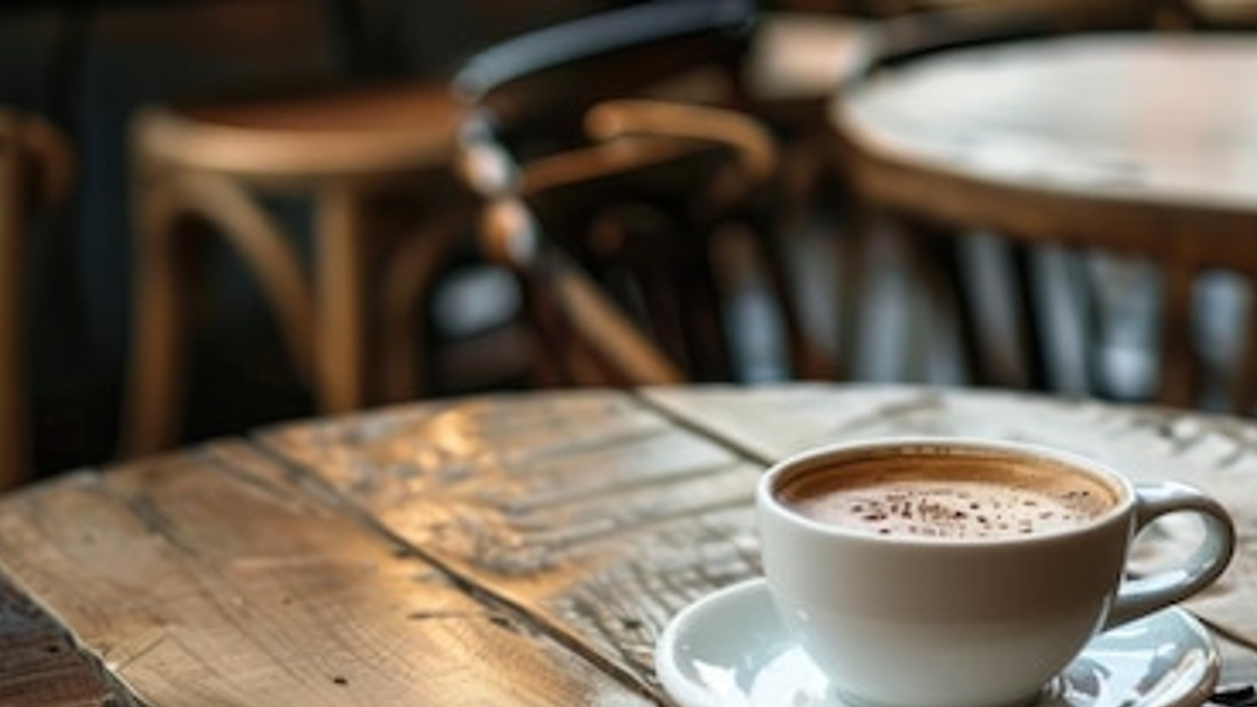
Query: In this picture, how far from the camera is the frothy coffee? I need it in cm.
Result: 95.8
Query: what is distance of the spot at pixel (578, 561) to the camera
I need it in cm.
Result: 110.2
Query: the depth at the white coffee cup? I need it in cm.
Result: 89.2
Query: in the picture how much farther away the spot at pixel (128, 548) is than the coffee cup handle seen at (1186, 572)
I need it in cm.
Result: 15.7
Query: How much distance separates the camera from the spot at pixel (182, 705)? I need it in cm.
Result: 98.3
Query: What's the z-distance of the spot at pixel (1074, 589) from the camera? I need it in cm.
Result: 90.6
